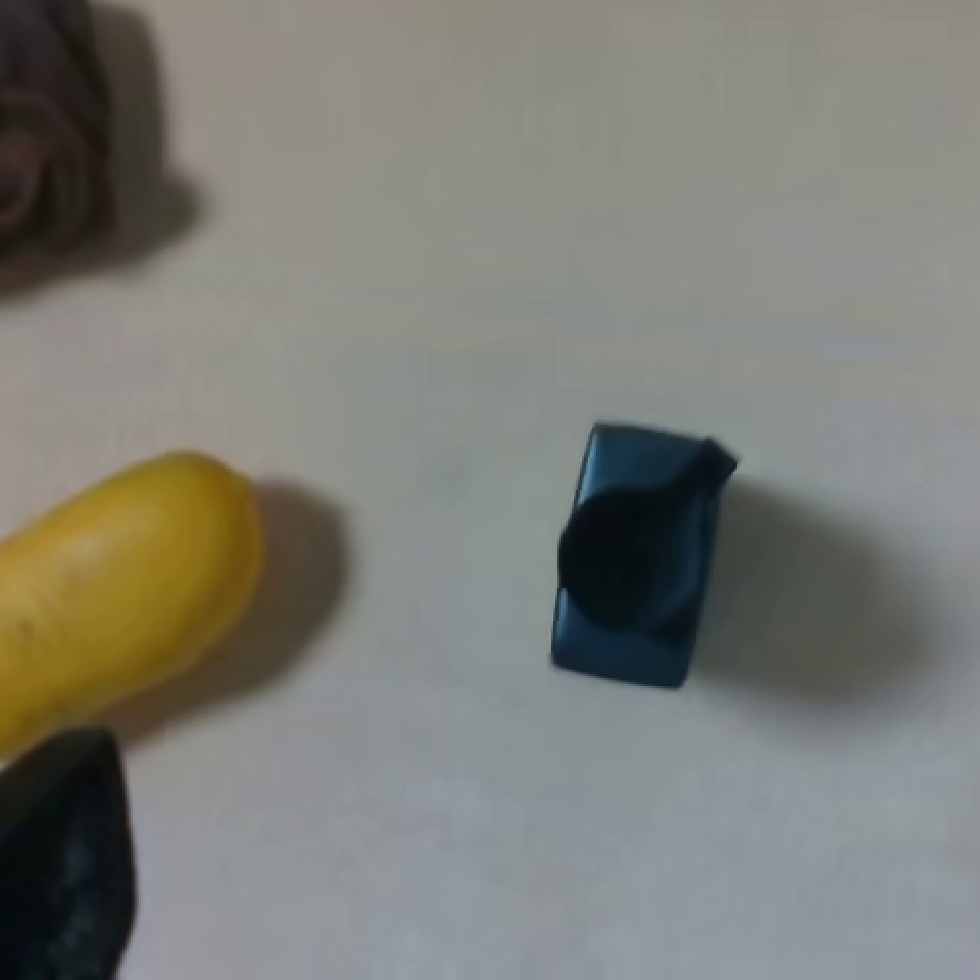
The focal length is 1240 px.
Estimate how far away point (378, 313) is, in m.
0.413
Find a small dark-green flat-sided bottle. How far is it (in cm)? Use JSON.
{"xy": [638, 554], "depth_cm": 26.7}
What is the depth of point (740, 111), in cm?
41.1
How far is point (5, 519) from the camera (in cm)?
41.6
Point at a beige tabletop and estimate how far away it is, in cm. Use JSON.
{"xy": [925, 246], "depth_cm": 40.3}
